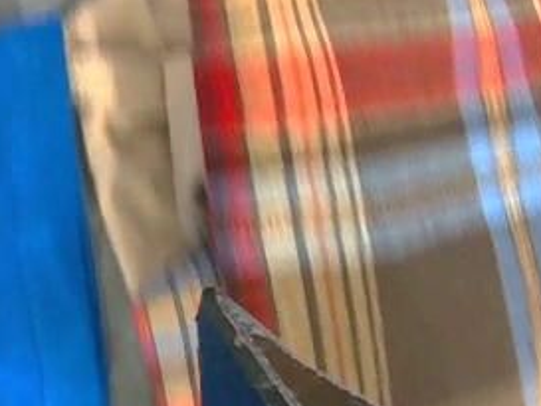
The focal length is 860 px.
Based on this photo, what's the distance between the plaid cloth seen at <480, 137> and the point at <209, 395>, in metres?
Roughly 0.125 metres.

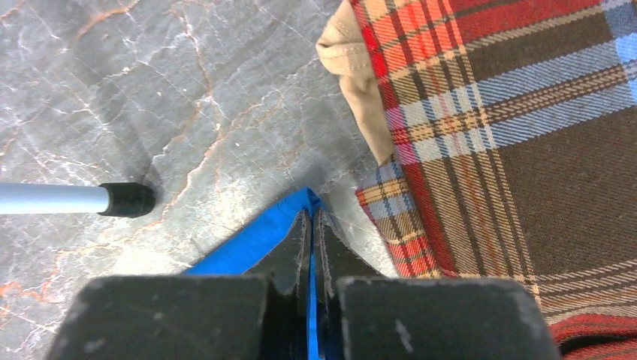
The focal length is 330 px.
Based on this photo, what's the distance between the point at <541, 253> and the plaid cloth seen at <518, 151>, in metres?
Roughly 0.034 metres.

